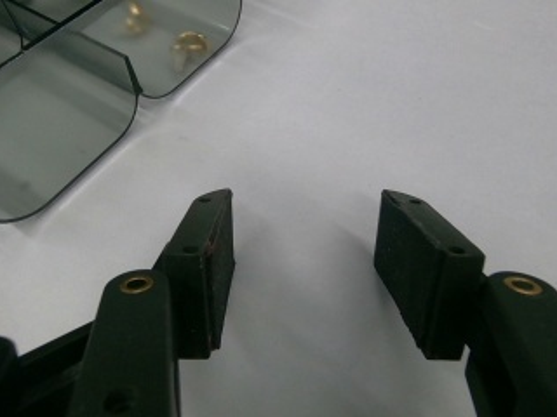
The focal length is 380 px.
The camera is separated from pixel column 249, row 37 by 0.161 metres.
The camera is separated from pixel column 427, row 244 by 0.071 metres.
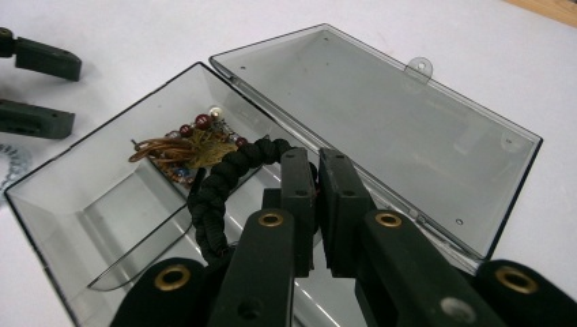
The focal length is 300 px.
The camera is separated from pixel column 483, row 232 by 0.164 metres.
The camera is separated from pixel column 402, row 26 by 0.256 metres.
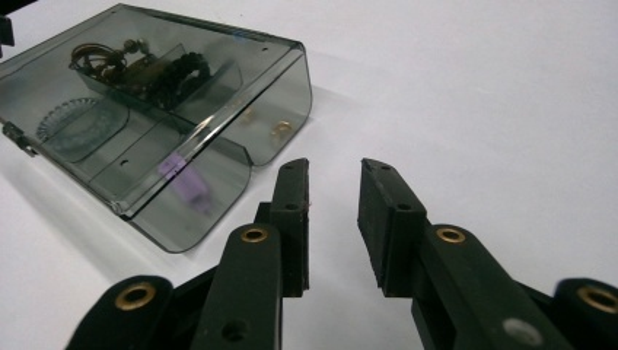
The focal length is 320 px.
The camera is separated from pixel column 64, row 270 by 0.164 metres.
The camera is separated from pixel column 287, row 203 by 0.079 metres.
